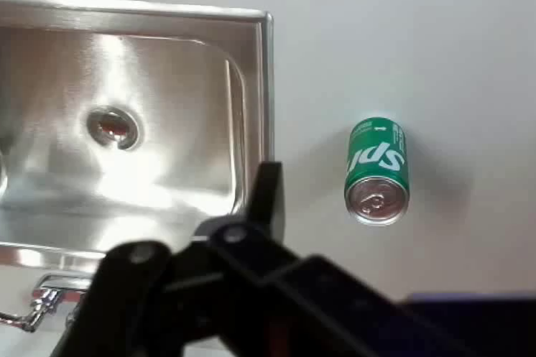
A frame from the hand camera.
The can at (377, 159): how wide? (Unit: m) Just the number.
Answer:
0.058
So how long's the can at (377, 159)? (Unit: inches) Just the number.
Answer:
4.2
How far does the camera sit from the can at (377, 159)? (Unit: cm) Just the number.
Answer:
47.8
